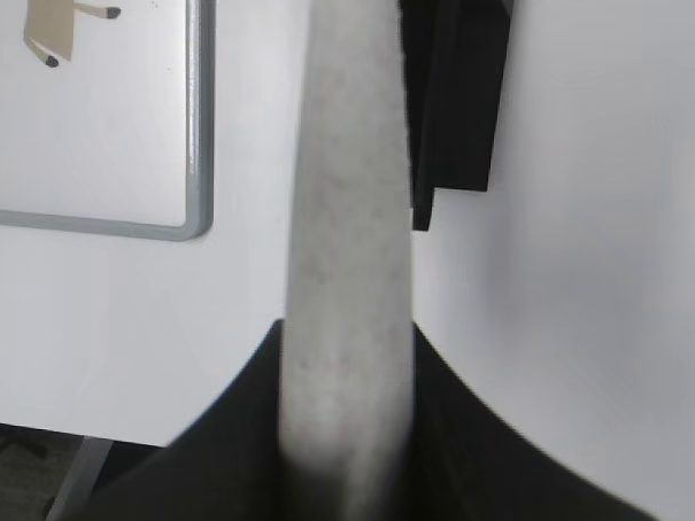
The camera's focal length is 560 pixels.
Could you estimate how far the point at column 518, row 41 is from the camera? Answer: The range from the camera to the point at column 518, row 41 is 245 millimeters.
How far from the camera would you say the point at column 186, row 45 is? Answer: The distance between the camera and the point at column 186, row 45 comes out to 258 millimeters.
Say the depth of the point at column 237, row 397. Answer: The point at column 237, row 397 lies at roughly 89 millimeters from the camera.
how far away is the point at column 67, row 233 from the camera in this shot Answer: Seen from the camera, the point at column 67, row 233 lies at a depth of 296 millimeters.
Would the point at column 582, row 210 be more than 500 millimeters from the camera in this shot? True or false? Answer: False.
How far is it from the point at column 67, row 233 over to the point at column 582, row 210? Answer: The distance of the point at column 67, row 233 from the point at column 582, row 210 is about 258 millimeters.
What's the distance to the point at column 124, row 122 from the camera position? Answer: The camera sees the point at column 124, row 122 at a depth of 272 millimeters.
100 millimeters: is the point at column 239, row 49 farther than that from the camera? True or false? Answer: True.
